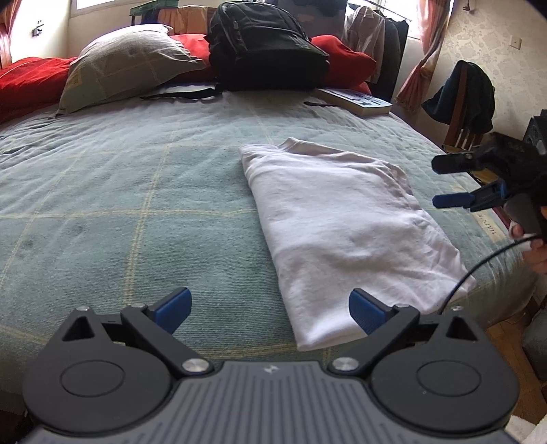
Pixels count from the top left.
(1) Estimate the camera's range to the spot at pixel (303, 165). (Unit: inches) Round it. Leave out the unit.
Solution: 12
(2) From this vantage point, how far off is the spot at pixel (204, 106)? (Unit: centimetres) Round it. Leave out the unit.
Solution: 51
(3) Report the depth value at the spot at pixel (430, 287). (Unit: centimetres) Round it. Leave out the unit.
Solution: 22
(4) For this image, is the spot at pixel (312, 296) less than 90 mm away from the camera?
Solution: No.
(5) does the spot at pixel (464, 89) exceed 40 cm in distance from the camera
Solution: Yes.
